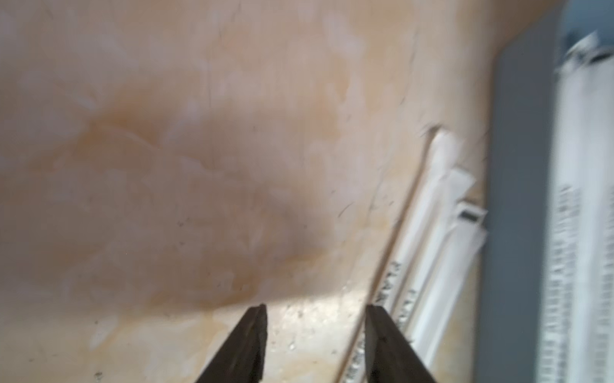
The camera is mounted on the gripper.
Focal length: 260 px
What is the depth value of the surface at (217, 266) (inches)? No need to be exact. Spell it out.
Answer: five inches
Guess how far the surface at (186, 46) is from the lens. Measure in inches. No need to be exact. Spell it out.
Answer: five inches
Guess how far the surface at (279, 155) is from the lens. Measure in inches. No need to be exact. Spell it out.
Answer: five inches
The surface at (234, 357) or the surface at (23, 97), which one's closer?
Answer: the surface at (234, 357)
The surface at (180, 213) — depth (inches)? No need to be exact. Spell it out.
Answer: five inches
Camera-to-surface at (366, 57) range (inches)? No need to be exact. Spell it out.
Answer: five inches
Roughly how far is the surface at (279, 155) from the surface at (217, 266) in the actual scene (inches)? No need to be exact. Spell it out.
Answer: two inches
